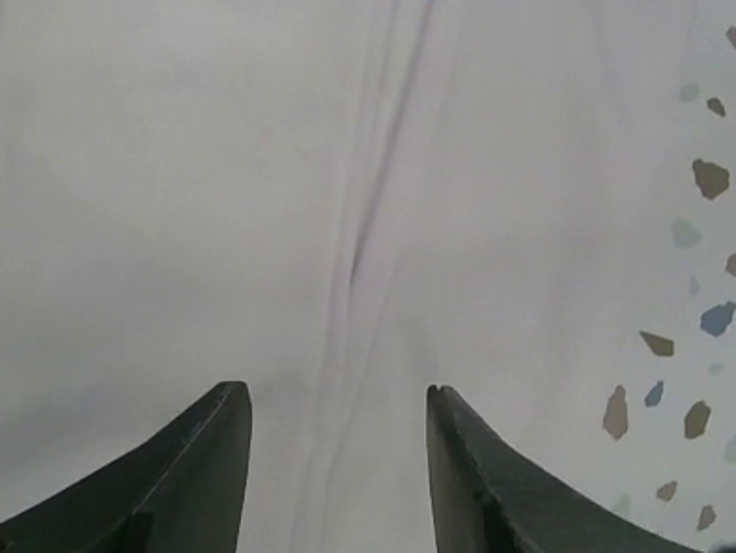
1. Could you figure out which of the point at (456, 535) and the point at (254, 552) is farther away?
The point at (254, 552), by depth.
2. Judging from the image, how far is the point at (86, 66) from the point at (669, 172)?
They're about 212 mm apart.
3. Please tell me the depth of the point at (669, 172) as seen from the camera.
About 281 mm.
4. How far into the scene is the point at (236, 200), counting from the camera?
Roughly 231 mm.
